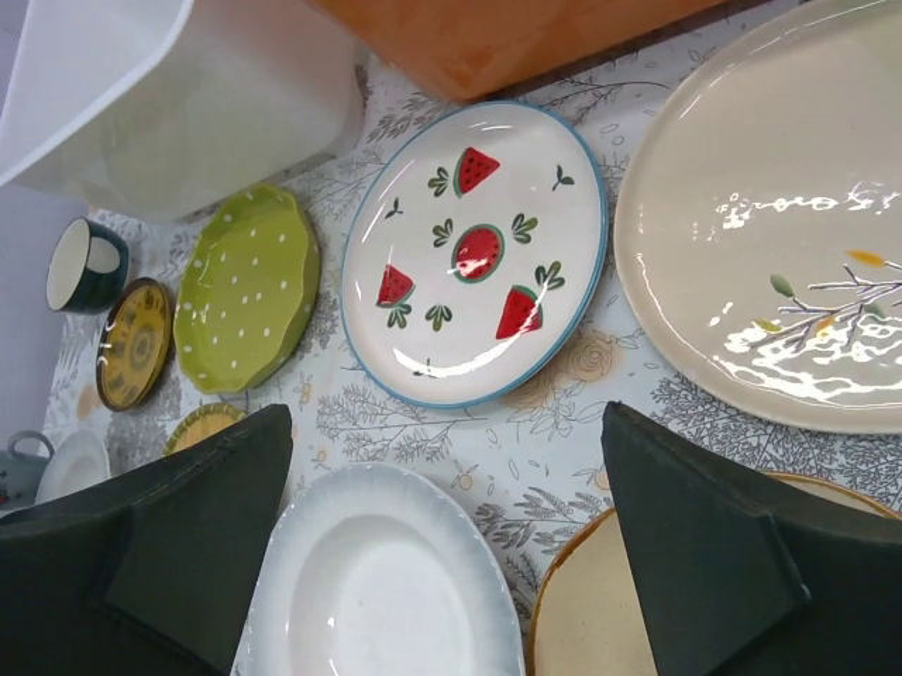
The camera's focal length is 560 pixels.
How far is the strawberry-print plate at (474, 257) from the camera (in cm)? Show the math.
True span ≈ 20.2 cm
Opposite edges: (402, 397), (545, 113)
Apparent span = √((545 - 402)² + (397 - 113)²) = 318 px
Distance = focal length · true span / apparent span = 560 · 20.2 / 318 = 35.6 cm
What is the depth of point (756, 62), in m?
0.290
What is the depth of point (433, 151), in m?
0.408
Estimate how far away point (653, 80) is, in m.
0.324
